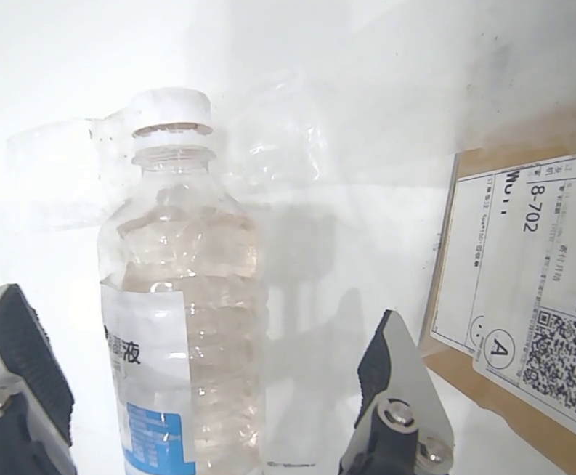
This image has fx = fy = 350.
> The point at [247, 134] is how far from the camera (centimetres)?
16.8
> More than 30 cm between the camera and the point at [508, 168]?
no
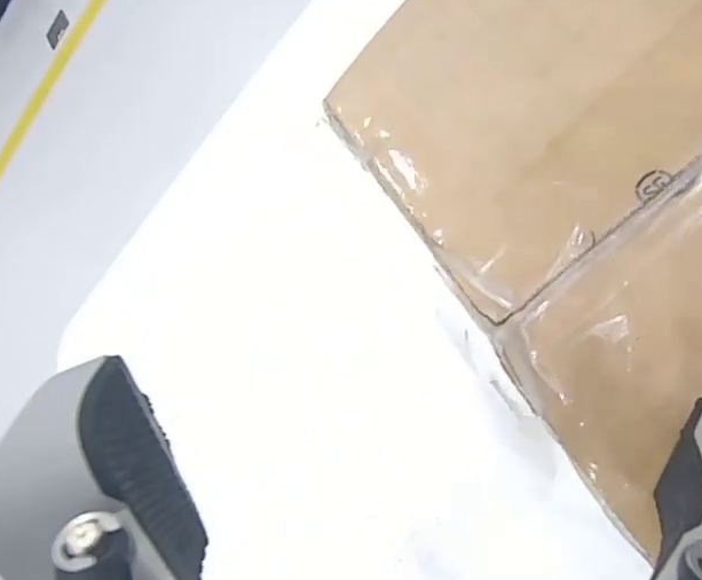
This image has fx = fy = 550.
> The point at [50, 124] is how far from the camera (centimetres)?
200.3
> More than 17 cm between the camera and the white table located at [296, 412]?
yes
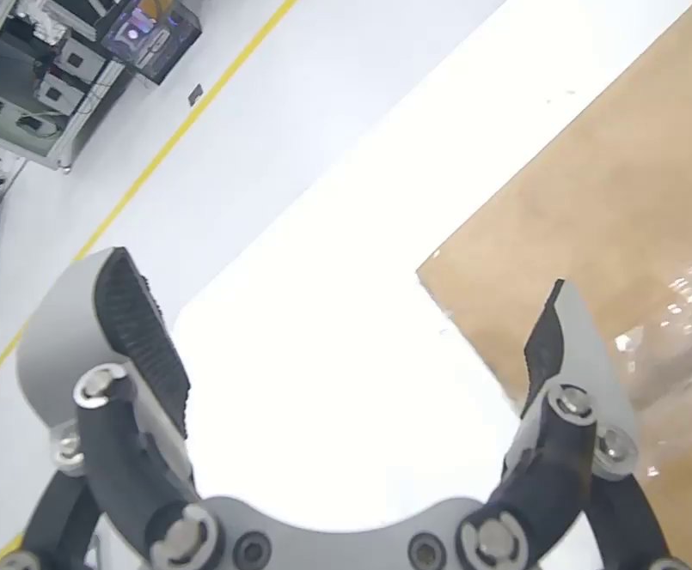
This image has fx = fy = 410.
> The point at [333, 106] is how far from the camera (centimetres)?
148.4
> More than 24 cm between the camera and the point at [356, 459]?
yes
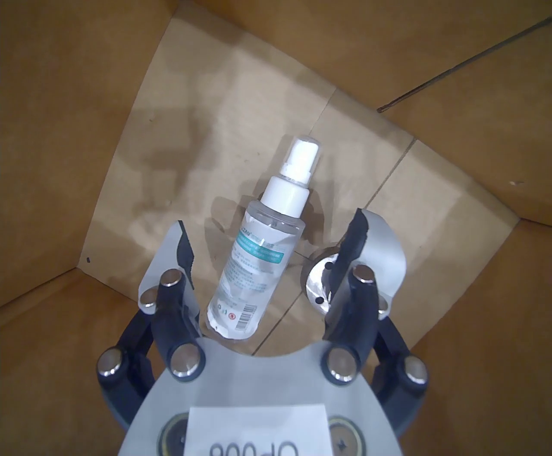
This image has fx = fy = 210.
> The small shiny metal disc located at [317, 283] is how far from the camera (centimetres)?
15.6
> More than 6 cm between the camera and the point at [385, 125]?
yes
